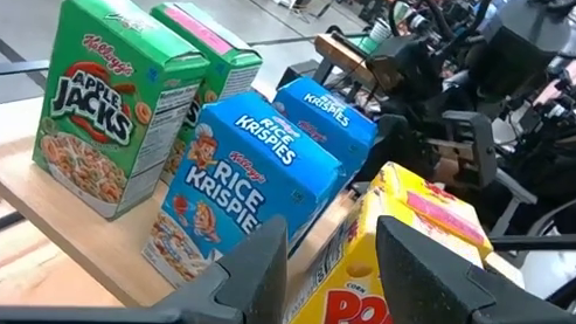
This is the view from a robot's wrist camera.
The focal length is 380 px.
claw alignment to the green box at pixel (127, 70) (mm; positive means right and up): [-107, 35]
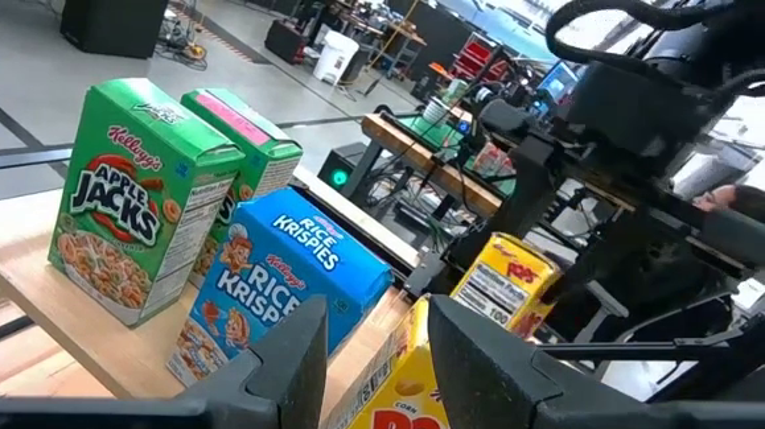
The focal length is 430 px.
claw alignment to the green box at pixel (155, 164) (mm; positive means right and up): [-106, 19]
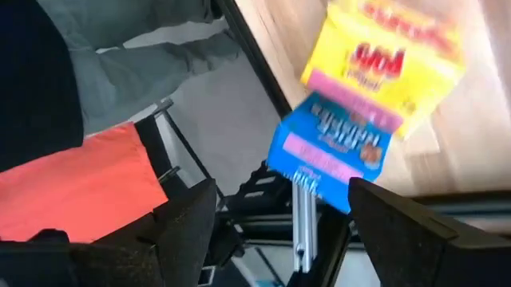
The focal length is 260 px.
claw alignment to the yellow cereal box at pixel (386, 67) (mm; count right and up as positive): [49, 47]
